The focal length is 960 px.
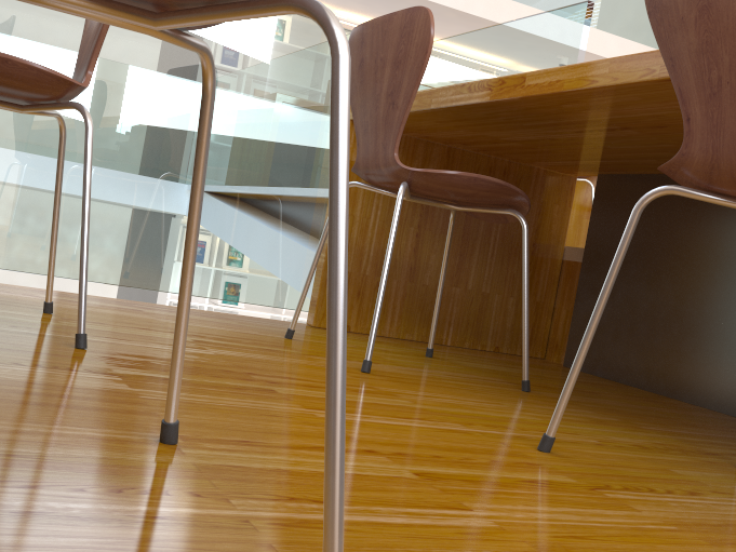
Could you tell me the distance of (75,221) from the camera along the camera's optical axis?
2269mm

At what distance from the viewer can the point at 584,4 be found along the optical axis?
9.74 feet

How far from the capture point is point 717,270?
2.26 m

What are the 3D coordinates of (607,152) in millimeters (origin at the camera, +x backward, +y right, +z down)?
(-2289, 576, -296)

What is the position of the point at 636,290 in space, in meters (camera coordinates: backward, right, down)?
(-2.50, 0.70, 0.04)

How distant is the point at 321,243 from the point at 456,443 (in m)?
0.96

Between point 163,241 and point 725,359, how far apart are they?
1371mm

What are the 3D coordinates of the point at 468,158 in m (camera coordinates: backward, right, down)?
(-2.69, 0.28, -0.33)

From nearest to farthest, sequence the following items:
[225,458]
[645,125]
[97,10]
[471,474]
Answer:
1. [97,10]
2. [225,458]
3. [471,474]
4. [645,125]

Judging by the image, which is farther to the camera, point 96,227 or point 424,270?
point 424,270

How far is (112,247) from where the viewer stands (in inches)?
91.3

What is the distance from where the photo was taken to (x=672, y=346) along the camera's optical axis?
2354 mm

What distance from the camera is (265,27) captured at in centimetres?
245

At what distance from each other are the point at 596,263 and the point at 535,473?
1.66m

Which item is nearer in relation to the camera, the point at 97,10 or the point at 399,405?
the point at 97,10

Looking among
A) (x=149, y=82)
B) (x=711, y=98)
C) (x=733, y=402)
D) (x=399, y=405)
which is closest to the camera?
(x=711, y=98)

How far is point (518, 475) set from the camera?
1064mm

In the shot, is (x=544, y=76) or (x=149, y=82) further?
(x=149, y=82)

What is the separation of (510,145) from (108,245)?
1035 mm

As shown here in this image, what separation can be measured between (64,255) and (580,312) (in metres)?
1.39

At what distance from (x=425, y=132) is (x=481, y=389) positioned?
0.91m

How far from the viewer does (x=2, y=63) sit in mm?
1372

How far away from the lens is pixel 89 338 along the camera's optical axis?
1.56 meters
